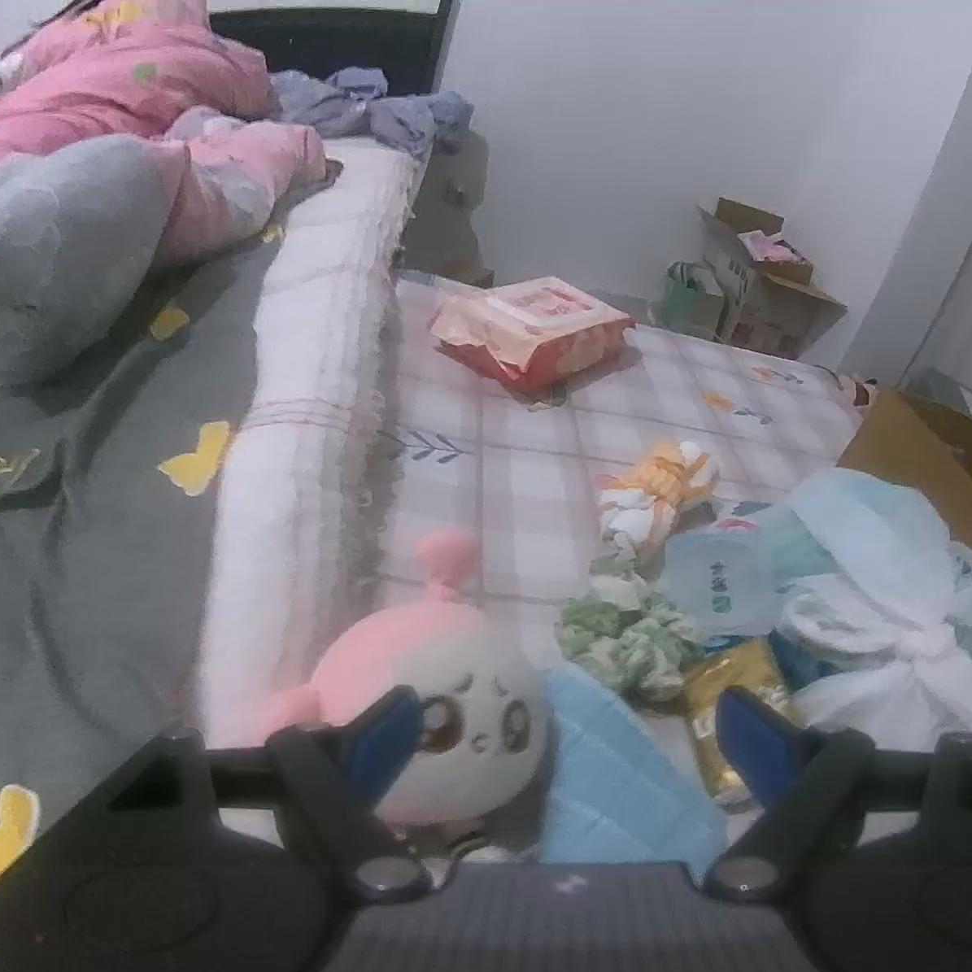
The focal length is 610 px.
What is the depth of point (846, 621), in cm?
29.8
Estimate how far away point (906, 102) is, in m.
1.235
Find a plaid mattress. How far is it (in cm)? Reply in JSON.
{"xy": [479, 460], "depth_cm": 42.3}
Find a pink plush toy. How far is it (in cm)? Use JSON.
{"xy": [479, 754], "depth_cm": 20.1}
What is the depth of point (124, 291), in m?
0.346
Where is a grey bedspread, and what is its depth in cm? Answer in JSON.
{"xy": [63, 508], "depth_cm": 24.0}
